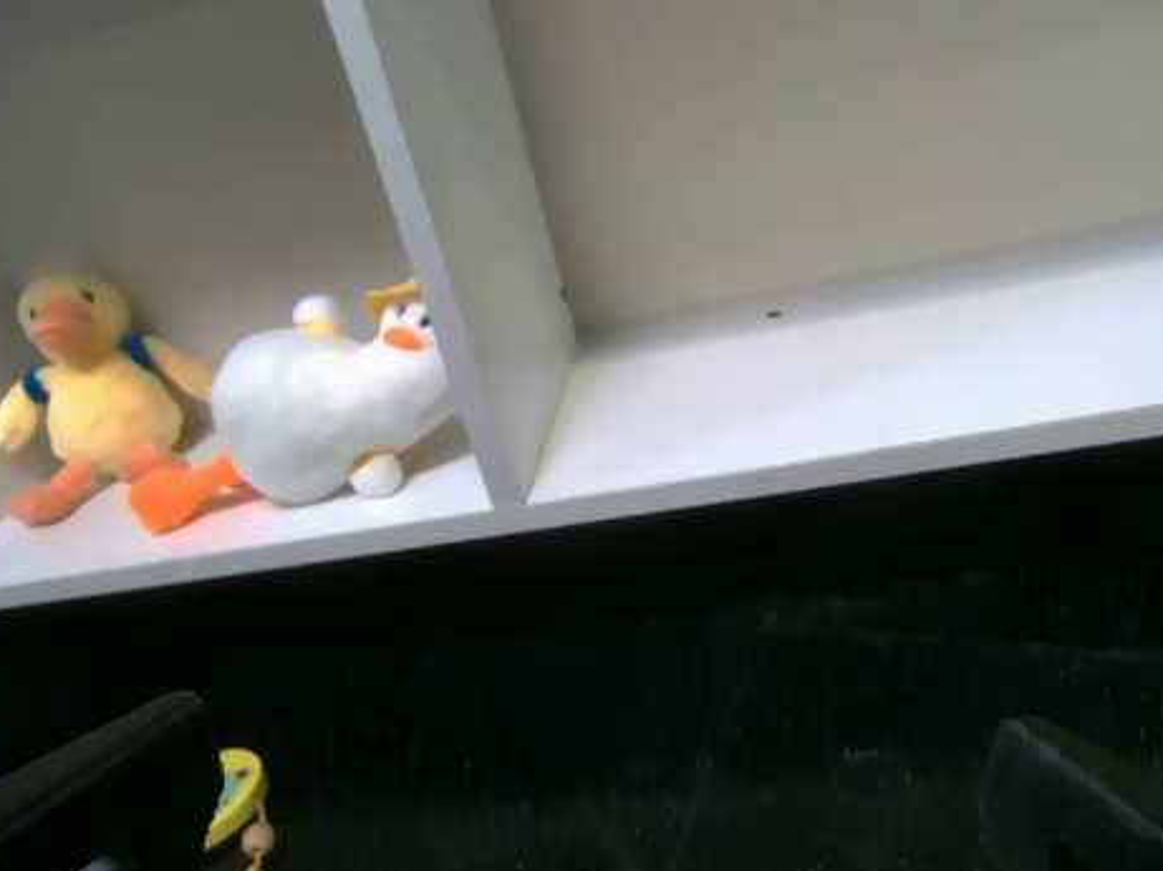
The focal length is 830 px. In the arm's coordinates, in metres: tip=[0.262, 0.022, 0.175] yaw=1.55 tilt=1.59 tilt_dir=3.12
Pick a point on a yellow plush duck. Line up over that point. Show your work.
Yellow plush duck: at (97, 387)
Where the gripper would land: below the image
Error right in the image: about -0.290 m
Error up in the image: about 0.319 m
Image right, in the arm's axes = (cos(yaw), sin(yaw)) = (cos(1.55), sin(1.55)) = (0.021, 1.000)
Image up, in the arm's axes = (-sin(yaw), cos(yaw)) = (-1.000, 0.021)
Move = error right * image right + error up * image up = -0.290 * (0.021, 1.000) + 0.319 * (-1.000, 0.021) = (-0.325, -0.283) m
Goal = tip + move = (0.262, 0.022) + (-0.325, -0.283) = (-0.063, -0.261) m
Distance to move = sqrt((-0.325)^2 + (-0.283)^2) = 0.431 m
Lined up before moving (within 0.02 m)? 0.431 >= 0.02, so no
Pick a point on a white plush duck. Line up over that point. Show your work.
White plush duck: at (326, 402)
Where the gripper would land: below the image
Error right in the image: about -0.135 m
Error up in the image: about 0.237 m
Image right, in the arm's axes = (cos(yaw), sin(yaw)) = (cos(1.55), sin(1.55)) = (0.021, 1.000)
Image up, in the arm's axes = (-sin(yaw), cos(yaw)) = (-1.000, 0.021)
Move = error right * image right + error up * image up = -0.135 * (0.021, 1.000) + 0.237 * (-1.000, 0.021) = (-0.240, -0.130) m
Goal = tip + move = (0.262, 0.022) + (-0.240, -0.130) = (0.022, -0.108) m
Distance to move = sqrt((-0.240)^2 + (-0.130)^2) = 0.273 m
Lined up before moving (within 0.02 m)? 0.273 >= 0.02, so no
